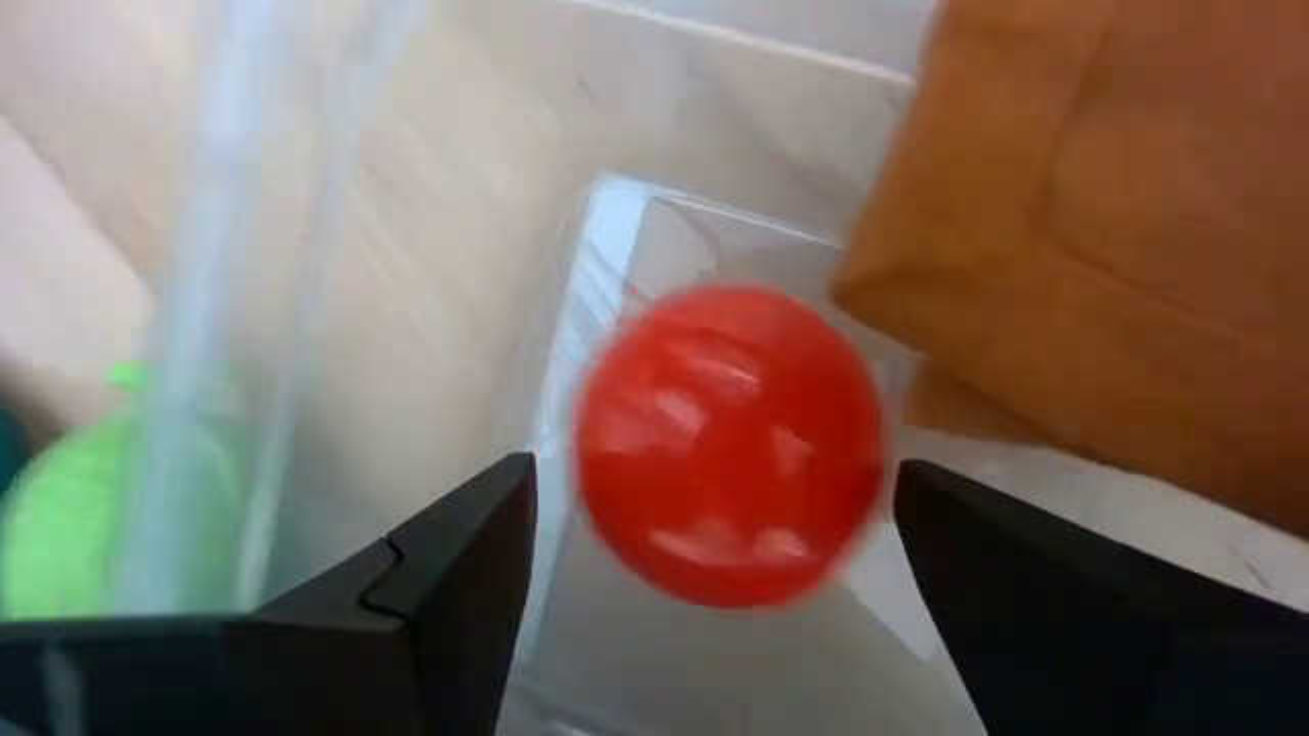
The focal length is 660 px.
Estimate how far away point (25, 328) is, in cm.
17.7
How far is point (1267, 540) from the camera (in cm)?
12.9
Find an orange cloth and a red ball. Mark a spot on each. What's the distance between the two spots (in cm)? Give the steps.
Orange cloth: at (1078, 258), depth ≈ 5.8 cm
Red ball: at (729, 411), depth ≈ 9.1 cm
Gap in the image plane ≈ 3.2 cm
Depth gap = 9.1 - 5.8 = 3.3 cm
Distance = √(gap in the image plane² + depth gap²) = √(3.2² + 3.3²) = 4.6 cm
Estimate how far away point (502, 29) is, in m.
0.144
